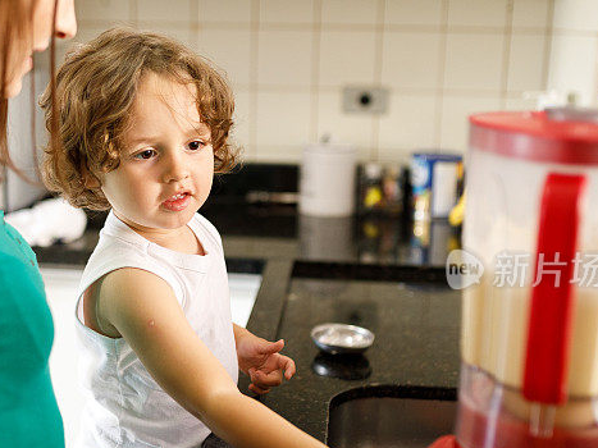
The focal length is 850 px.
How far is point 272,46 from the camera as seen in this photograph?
2.38m

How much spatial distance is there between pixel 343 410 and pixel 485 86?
4.77 ft

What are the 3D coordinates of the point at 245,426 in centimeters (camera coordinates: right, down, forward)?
(-4, 17, 70)

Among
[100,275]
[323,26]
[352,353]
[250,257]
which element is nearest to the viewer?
[100,275]

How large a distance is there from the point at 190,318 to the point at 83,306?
4.8 inches

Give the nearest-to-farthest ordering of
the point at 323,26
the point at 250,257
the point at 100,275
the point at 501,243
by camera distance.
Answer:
the point at 501,243 → the point at 100,275 → the point at 250,257 → the point at 323,26

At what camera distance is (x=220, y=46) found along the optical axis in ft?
7.82

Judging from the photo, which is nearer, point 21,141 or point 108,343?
point 108,343

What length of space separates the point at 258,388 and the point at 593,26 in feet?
4.13

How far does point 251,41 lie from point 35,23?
1.85 metres

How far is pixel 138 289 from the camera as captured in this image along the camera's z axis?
843 mm

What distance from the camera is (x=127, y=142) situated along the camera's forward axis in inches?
36.3

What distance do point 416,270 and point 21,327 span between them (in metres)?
1.34

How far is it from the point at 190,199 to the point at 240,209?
1.44 meters

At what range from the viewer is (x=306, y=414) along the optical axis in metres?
0.99

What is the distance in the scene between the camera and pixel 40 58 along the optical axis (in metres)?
2.32

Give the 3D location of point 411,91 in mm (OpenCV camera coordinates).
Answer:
(304, -360, 2385)

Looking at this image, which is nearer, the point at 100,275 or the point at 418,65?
the point at 100,275

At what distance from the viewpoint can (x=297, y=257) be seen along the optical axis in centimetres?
189

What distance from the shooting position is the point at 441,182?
7.35 ft

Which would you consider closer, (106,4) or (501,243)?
(501,243)

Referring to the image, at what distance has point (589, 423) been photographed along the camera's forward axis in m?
0.56

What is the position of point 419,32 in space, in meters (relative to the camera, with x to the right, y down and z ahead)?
(0.32, -0.51, 2.34)
